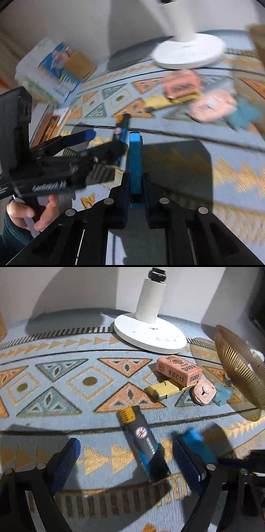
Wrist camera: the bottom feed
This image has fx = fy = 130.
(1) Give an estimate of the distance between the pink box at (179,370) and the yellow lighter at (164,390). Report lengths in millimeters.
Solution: 33 mm.
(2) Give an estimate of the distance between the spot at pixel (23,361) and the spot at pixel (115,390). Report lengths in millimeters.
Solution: 168 mm.
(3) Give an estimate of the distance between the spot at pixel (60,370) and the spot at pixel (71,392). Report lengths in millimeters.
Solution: 44 mm.
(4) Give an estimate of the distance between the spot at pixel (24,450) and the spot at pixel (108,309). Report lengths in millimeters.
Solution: 342 mm.
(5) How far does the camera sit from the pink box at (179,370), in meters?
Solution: 0.155 m.
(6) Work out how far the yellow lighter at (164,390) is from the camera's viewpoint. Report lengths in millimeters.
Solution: 156 mm.
